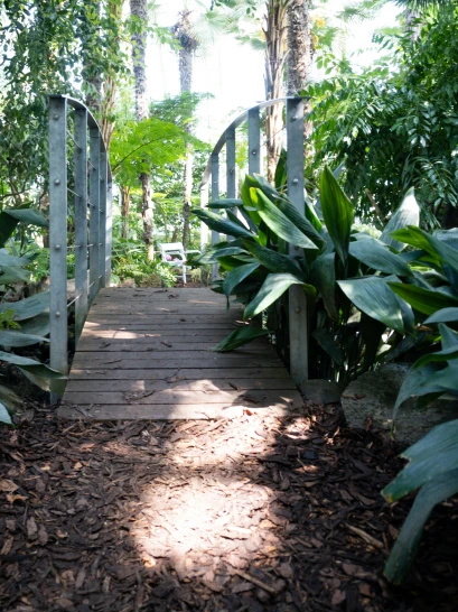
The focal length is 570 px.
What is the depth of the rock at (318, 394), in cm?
271.5
